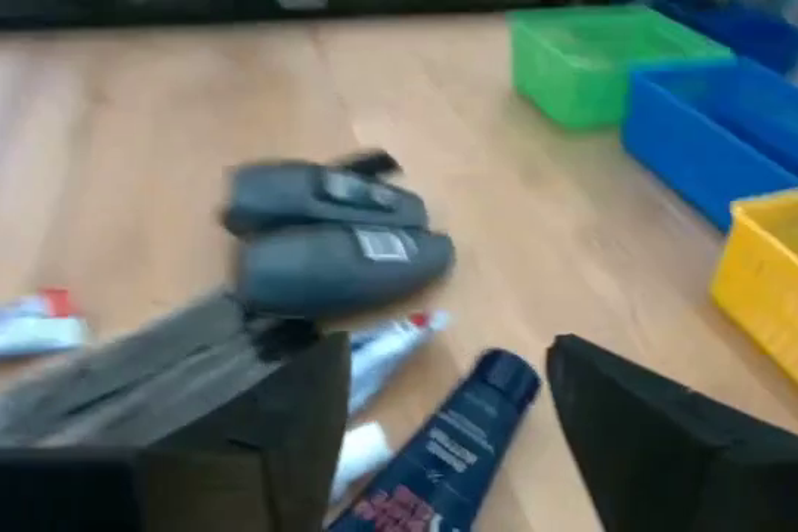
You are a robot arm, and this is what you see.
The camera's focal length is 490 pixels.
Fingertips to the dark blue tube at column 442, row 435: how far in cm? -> about 8.7 cm
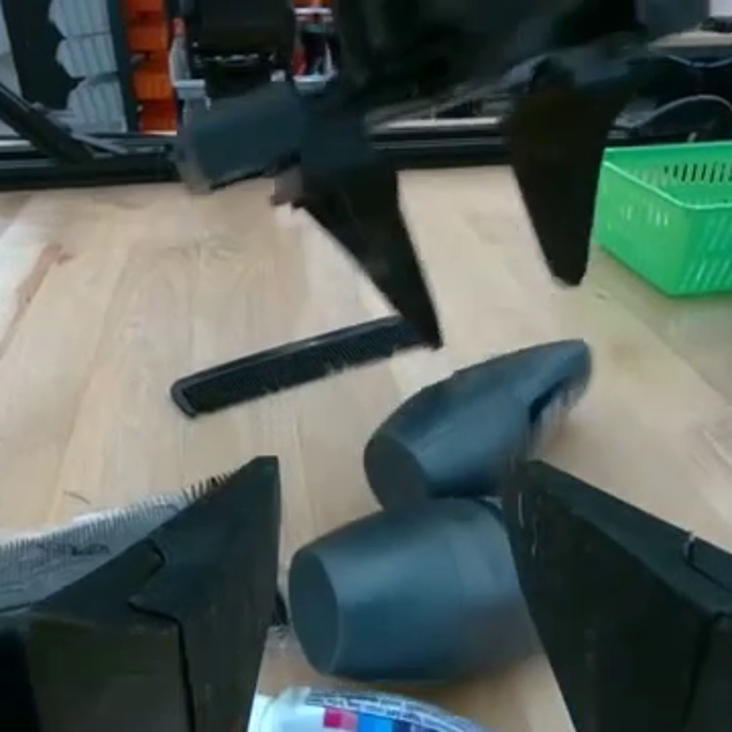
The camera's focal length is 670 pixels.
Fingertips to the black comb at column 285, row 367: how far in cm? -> about 20.5 cm
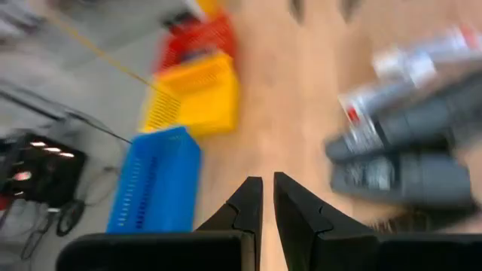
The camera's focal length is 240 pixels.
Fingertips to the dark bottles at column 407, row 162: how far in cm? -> about 19.1 cm
